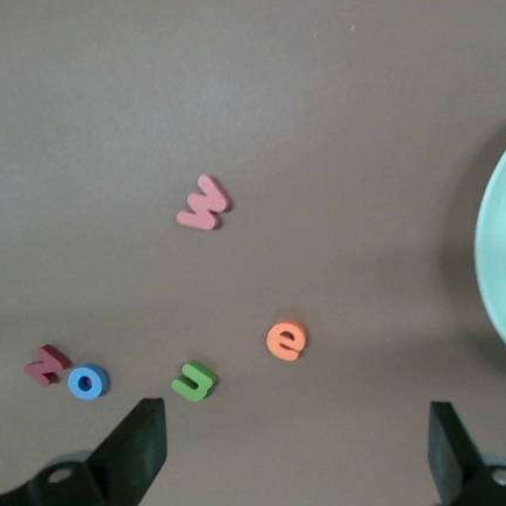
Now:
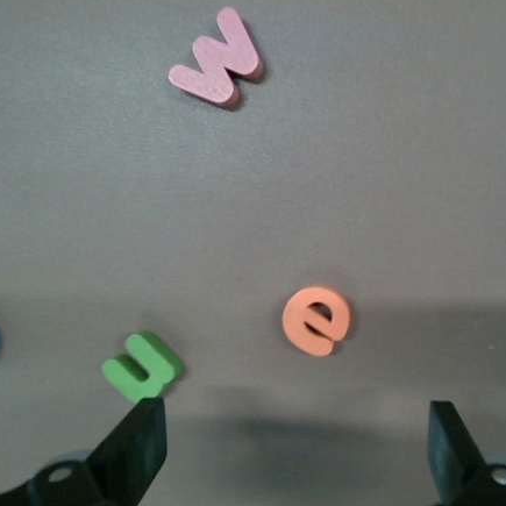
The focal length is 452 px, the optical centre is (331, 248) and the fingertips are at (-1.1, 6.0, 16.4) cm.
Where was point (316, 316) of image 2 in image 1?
[285, 338]
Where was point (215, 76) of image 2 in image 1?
[203, 215]
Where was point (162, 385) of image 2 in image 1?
[207, 390]
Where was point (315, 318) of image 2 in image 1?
[285, 340]
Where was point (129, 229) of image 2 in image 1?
[170, 305]
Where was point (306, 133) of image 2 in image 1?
[261, 237]
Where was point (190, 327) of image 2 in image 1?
[216, 354]
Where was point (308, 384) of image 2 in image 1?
[287, 378]
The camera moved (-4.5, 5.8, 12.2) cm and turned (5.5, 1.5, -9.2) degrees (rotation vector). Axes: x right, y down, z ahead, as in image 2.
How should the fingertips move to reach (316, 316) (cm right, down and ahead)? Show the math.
Match in image 1: (285, 338)
Lens distortion: small
Corrected for the turn = (285, 338) rotated by (-5.5, -1.5, 9.2) degrees = (254, 375)
Disparity in x = 254 - 316 = -62 px
Pixels from centre = 254 - 331 = -77 px
Depth = (focal length * move right - pixels from centre * move ahead) / disparity = (452 * (-4.5) - (-77) * 12.2) / (-62) = (-2034 - (-939.4)) / (-62) = -1094.6 / (-62) = 17.7 cm
Right of the camera = (x - centre x) * depth / focal length = (316 - 331) * 17.7 / 452 = -0.6 cm
Down from the camera = (y - centre y) * depth / focal length = (316 - 248) * 17.7 / 452 = 2.7 cm
From the fingertips = (right, down, depth) - fingertips = (-0.6, 2.7, 17.7) - (-1.1, 6.0, 16.4) = (0.5, -3.3, 1.3) cm
Would the fingertips close on that exact spot? no
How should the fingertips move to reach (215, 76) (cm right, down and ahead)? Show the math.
Match in image 1: (203, 215)
Lens distortion: small
Corrected for the turn = (203, 215) rotated by (-5.5, -1.5, 9.2) degrees = (194, 237)
Disparity in y = 237 - 76 = 161 px
Pixels from centre = 237 - 248 = -11 px
Depth = (focal length * move down - pixels from centre * move ahead) / disparity = (452 * 5.8 - (-11) * 12.2) / 161 = (2621.6 - (-134.2)) / 161 = 2755.8 / 161 = 17.1 cm
Right of the camera = (x - centre x) * depth / focal length = (215 - 331) * 17.1 / 452 = -4.4 cm
Down from the camera = (y - centre y) * depth / focal length = (76 - 248) * 17.1 / 452 = -6.5 cm
From the fingertips = (right, down, depth) - fingertips = (-4.4, -6.5, 17.1) - (-1.1, 6.0, 16.4) = (-3.3, -12.5, 0.7) cm
Would the fingertips close on that exact spot? no
